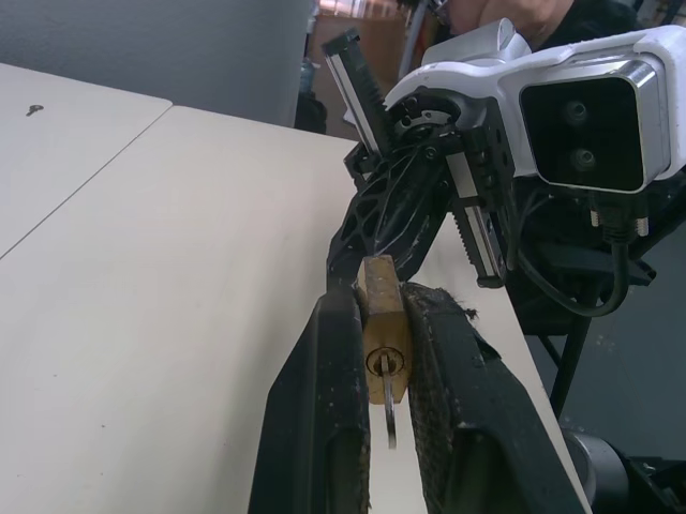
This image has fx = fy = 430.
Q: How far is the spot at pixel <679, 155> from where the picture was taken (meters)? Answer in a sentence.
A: The camera is separated from the spot at pixel <679, 155> by 0.129 m.
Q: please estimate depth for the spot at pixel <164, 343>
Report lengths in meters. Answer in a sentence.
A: Seen from the camera, the spot at pixel <164, 343> lies at a depth of 0.263 m.
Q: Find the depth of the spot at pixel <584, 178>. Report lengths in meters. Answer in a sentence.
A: The estimated depth of the spot at pixel <584, 178> from the camera is 0.146 m.
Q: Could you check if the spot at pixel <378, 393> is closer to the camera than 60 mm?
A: nope
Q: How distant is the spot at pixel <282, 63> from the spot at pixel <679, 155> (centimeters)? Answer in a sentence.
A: As the crow flies, the spot at pixel <679, 155> to the spot at pixel <282, 63> is 83.1 cm.
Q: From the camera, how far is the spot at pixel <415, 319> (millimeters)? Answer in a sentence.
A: The spot at pixel <415, 319> has a depth from the camera of 79 mm.
